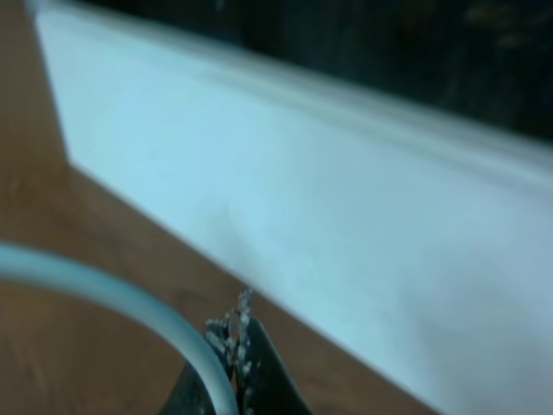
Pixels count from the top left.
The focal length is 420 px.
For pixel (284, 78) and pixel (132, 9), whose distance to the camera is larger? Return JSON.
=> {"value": "pixel (132, 9)"}
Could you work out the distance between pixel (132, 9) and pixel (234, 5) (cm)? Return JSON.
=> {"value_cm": 25.2}
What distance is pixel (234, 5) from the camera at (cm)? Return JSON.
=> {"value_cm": 59.4}
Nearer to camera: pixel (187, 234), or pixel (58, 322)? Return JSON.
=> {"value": "pixel (58, 322)"}
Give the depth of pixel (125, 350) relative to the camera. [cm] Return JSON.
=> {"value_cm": 61.4}
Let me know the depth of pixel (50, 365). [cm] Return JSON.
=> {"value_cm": 57.9}
